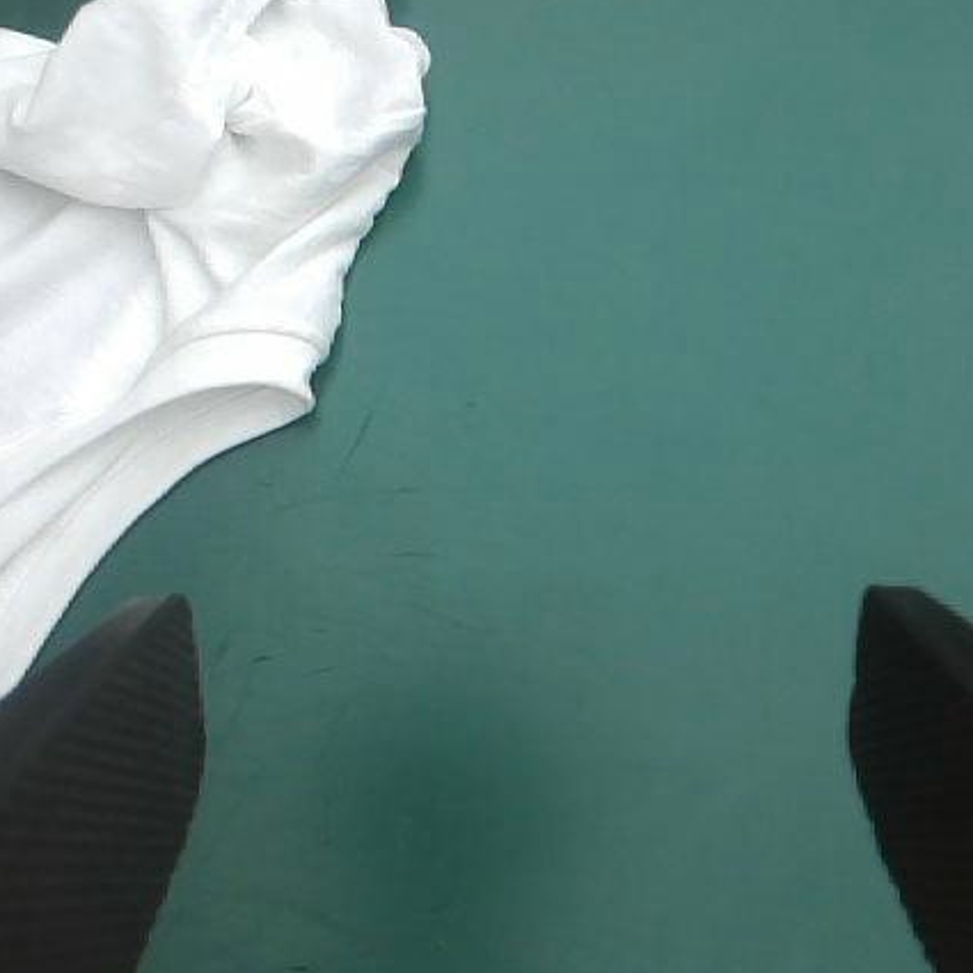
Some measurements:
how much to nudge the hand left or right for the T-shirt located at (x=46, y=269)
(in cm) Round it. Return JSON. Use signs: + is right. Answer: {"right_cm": -16}
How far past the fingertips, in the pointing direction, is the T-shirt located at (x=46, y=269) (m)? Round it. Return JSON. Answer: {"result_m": 0.27}
